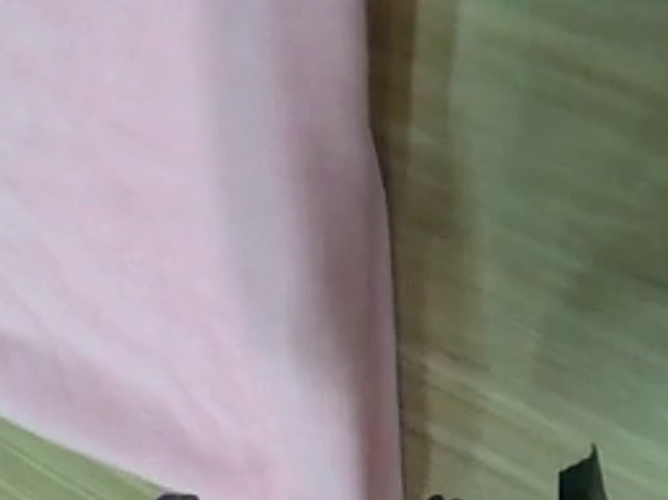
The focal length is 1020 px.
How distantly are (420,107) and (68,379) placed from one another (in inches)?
4.43

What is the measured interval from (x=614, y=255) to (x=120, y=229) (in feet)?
0.28

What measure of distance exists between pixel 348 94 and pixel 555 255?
0.04 m

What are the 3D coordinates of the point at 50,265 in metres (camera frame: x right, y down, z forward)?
(-0.056, 0.003, 0.201)

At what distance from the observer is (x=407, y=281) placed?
0.547 ft

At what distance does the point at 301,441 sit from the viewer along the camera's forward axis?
18.0cm

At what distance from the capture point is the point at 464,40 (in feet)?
0.45

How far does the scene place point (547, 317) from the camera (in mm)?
154

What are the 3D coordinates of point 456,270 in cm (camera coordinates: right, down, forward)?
(1.9, 0.4, 15.9)

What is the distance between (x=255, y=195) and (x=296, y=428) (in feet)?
0.15

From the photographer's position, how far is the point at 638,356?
0.15 metres

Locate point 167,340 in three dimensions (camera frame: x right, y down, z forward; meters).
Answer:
(-0.032, 0.018, 0.193)

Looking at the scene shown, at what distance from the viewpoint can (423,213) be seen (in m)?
0.16

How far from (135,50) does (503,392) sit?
0.260 feet

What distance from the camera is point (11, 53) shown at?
0.17 m

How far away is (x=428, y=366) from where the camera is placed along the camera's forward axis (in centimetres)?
17.6

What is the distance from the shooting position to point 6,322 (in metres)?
0.22
